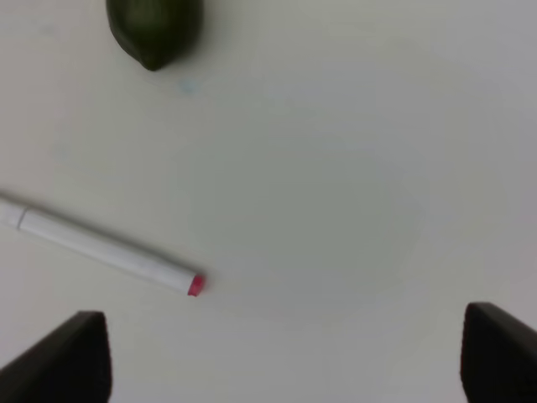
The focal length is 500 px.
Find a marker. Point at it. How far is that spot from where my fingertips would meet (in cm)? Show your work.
Where the fingertips would meet: pixel (286, 334), depth ≈ 12.0 cm
Marker: pixel (101, 247), depth ≈ 30.2 cm
Ahead = object depth - fingertip depth = 30.2 - 12.0 = 18.2 cm
Right of the fingertips ≈ -10.3 cm
Down from the fingertips ≈ -0.5 cm
Distance = √(ahead² + right² + down²) = √(18.2² + (-10.3)² + (-0.5)²) = 20.9 cm
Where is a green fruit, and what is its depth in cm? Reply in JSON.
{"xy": [155, 25], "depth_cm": 26.9}
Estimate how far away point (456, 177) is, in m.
0.301
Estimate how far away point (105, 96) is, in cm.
31.6
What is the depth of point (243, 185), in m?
0.307
